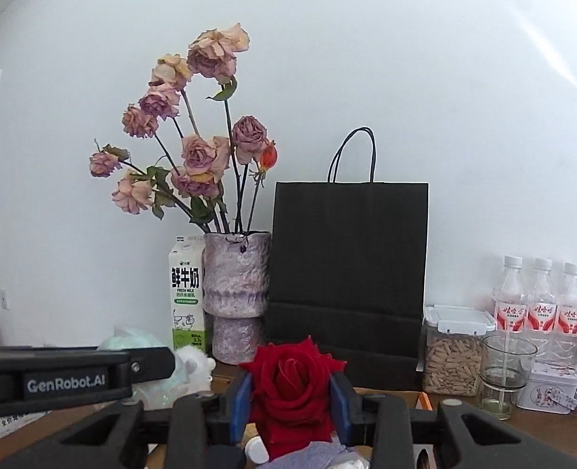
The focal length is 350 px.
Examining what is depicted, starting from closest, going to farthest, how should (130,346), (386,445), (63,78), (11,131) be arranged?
(386,445) < (130,346) < (63,78) < (11,131)

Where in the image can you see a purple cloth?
(305, 458)

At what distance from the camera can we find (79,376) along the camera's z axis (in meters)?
0.106

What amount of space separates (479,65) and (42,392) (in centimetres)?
73.6

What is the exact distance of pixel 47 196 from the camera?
985mm

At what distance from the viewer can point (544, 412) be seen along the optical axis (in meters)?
0.381

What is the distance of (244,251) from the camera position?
58.8 cm

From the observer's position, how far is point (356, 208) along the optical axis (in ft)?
1.756

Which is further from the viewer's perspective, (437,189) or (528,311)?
(437,189)

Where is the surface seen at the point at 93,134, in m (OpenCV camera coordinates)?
(-0.562, -0.314, 0.888)

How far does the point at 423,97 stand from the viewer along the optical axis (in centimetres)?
58.2

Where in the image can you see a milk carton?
(185, 299)

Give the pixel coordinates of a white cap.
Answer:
(256, 450)

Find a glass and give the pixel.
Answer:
(504, 375)

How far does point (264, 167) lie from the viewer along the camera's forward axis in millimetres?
465

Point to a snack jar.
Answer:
[452, 351]

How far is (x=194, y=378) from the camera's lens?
13.31 inches

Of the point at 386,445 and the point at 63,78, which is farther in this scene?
the point at 63,78

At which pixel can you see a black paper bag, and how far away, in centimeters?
(349,266), 53.4 centimeters

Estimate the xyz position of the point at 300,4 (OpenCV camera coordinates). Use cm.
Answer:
(2.4, -51.5, 65.9)

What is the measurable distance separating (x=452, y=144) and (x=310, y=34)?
14.28 inches

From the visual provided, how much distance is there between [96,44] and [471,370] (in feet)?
4.261

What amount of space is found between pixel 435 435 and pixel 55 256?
3.980 feet
